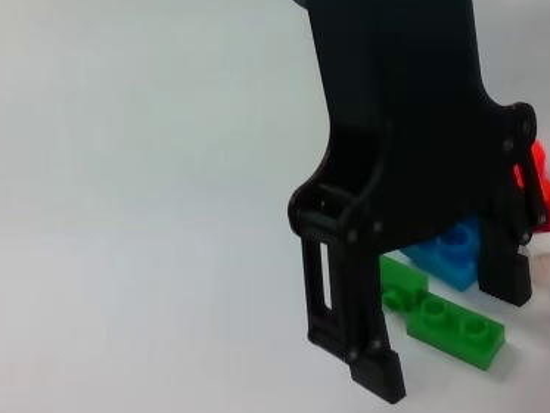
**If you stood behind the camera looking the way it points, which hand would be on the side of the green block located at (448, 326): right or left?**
right

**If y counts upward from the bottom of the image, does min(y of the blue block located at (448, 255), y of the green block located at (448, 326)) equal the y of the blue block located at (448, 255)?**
no

